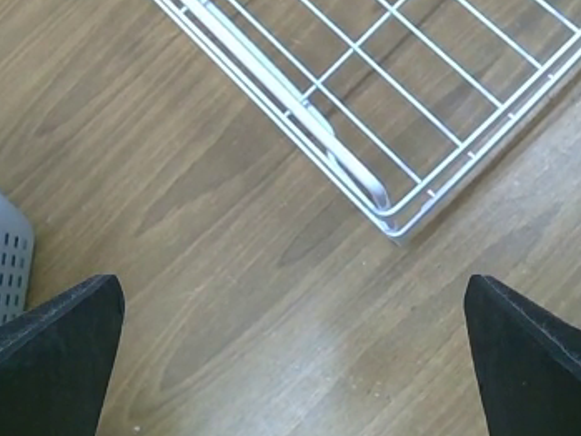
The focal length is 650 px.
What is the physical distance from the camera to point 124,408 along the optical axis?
370 mm

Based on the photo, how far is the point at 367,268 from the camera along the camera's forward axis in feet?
1.158

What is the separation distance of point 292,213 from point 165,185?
0.258ft

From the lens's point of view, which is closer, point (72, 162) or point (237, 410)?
point (237, 410)

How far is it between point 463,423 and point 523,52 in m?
0.201

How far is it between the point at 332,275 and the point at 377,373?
0.057 meters

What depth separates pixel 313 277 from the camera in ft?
1.177

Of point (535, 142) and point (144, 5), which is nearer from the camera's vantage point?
point (535, 142)

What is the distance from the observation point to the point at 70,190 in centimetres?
39.9

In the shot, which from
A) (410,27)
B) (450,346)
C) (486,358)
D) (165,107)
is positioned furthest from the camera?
(165,107)

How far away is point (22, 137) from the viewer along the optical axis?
412 millimetres

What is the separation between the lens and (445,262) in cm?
34.5

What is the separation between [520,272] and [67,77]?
295 millimetres

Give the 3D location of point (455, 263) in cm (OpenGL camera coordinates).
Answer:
(8.8, -2.4, -34.4)

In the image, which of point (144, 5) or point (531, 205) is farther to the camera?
point (144, 5)

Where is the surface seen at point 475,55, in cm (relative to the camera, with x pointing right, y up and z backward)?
(10.4, 9.1, -35.9)

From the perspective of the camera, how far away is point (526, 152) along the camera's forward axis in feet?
1.130

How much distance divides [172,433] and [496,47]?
279mm

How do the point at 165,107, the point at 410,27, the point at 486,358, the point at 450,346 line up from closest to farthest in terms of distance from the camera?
the point at 486,358, the point at 450,346, the point at 410,27, the point at 165,107

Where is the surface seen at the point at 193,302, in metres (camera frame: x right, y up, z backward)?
(-0.054, -0.047, -0.371)

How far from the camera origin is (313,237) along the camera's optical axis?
0.362 m

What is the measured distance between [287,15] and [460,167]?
13.7 centimetres

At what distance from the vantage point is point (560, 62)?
13.72 inches
